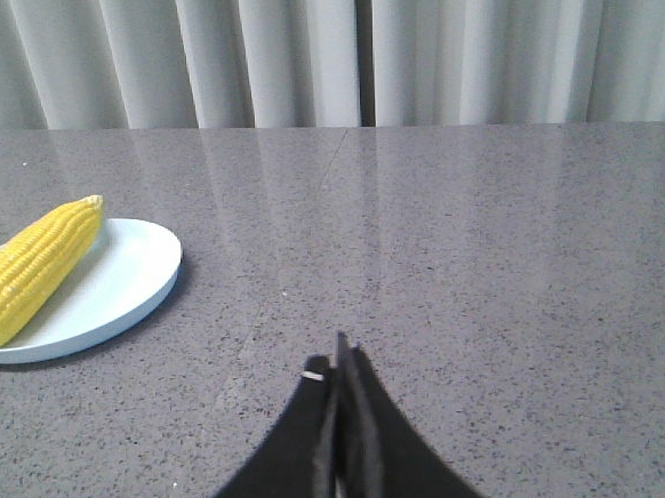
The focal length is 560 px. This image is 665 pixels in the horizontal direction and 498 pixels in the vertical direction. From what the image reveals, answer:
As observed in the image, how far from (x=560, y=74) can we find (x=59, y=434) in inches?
26.13

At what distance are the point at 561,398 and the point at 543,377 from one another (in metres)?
0.018

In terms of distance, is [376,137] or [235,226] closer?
[235,226]

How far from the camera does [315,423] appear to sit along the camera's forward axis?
0.085 meters

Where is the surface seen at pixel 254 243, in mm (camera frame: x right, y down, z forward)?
(-71, -5, 507)

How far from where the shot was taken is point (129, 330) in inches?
16.03

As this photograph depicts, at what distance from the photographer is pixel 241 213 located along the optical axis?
0.565m

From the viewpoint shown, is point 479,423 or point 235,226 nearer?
point 479,423

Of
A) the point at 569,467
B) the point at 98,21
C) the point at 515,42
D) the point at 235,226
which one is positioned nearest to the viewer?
the point at 569,467

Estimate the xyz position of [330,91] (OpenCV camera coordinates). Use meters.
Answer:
(-0.002, -0.215, 0.767)

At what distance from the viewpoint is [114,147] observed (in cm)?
77.1

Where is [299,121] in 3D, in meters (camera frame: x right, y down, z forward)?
(-0.048, -0.187, 0.821)

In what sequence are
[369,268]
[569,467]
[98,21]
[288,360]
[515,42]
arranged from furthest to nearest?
[98,21]
[515,42]
[369,268]
[288,360]
[569,467]

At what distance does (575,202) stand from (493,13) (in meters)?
0.283

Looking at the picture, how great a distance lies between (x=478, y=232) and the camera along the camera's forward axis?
19.54 inches

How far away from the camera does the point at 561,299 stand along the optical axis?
40.4cm

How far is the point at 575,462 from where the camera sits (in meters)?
0.288

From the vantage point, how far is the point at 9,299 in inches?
15.36

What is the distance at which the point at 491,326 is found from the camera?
1.262 ft

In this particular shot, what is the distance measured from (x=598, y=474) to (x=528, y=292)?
6.12 inches

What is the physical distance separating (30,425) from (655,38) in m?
0.749

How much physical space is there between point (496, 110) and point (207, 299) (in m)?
0.498

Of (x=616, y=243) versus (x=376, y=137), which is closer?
(x=616, y=243)
